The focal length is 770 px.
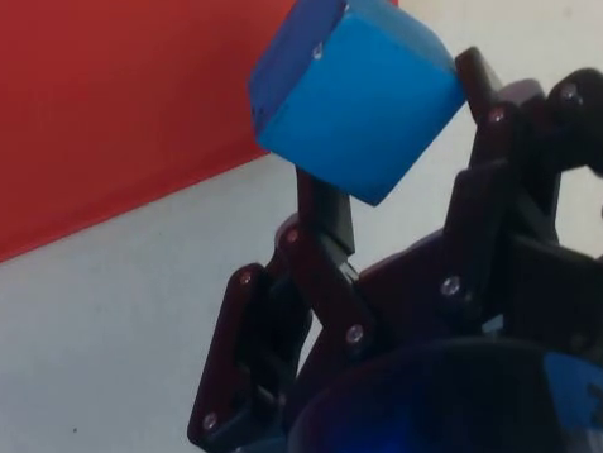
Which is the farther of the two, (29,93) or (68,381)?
(68,381)

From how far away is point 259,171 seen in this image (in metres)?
0.41

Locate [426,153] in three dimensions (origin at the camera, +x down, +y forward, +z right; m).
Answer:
(-0.040, 0.419, 0.068)

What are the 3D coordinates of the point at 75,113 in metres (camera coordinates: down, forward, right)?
(-0.056, 0.384, -0.113)

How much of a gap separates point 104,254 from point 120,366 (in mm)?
80

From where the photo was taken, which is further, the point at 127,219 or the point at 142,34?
the point at 127,219

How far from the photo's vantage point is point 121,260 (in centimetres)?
43.1

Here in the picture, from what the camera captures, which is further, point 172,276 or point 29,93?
point 172,276

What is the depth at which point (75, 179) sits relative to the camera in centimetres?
40.2

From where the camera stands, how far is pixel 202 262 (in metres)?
0.44

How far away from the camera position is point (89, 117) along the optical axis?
38.6 centimetres

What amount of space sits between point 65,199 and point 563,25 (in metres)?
0.27

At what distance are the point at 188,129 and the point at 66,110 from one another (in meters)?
0.06

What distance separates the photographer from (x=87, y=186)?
40.5 cm

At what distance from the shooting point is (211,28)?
0.37 meters

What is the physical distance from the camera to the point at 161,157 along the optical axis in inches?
15.79

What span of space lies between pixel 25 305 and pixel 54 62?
0.15 m

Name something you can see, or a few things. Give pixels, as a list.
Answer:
- block (353,85)
